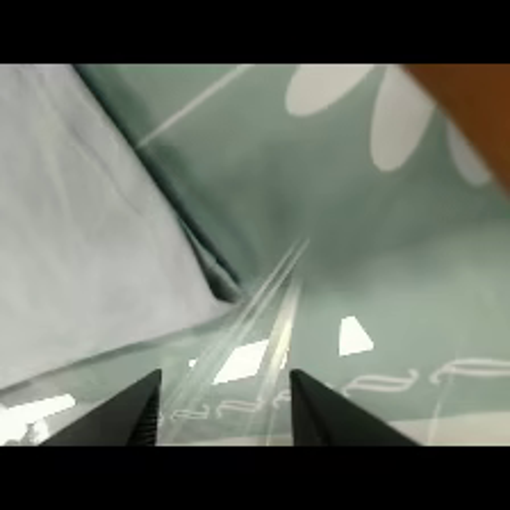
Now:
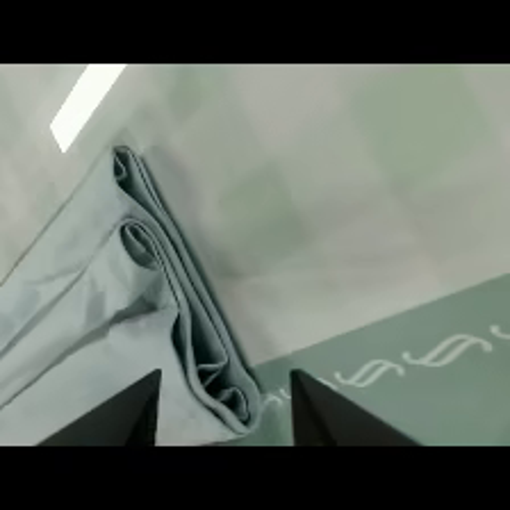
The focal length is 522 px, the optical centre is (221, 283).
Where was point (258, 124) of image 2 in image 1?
out of view
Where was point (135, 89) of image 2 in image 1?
out of view
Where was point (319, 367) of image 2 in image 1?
out of view
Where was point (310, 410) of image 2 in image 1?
on the gripper
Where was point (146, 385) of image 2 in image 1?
on the gripper
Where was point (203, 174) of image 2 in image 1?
out of view
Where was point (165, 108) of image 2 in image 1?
out of view
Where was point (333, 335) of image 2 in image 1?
out of view
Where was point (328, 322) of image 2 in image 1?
out of view
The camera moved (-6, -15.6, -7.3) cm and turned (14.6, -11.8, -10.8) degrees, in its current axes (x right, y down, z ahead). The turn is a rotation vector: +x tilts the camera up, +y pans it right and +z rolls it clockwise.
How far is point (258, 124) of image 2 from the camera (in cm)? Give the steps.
In image 1: out of view, so can't triangulate
Depth by eye ~ 23.6 cm
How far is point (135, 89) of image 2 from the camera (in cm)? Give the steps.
In image 1: out of view, so can't triangulate
Depth by eye ~ 28.1 cm
